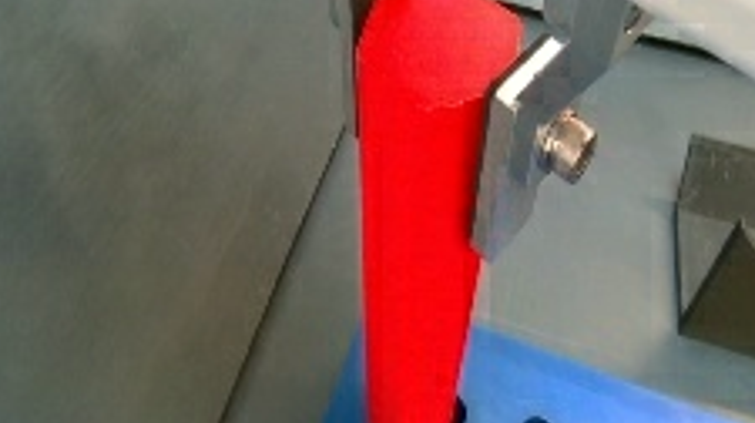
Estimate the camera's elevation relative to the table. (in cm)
27.3 centimeters
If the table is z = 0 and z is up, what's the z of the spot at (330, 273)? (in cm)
0.0 centimeters
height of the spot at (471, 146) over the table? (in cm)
19.0 centimeters
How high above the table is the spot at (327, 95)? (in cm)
1.6 centimeters
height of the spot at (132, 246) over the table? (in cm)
6.8 centimeters
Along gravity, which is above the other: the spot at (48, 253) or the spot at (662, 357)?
the spot at (48, 253)
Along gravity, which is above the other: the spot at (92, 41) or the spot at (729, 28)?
the spot at (729, 28)
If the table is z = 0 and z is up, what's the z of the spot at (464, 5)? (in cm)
20.0 centimeters
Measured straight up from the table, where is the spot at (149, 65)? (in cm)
9.7 centimeters
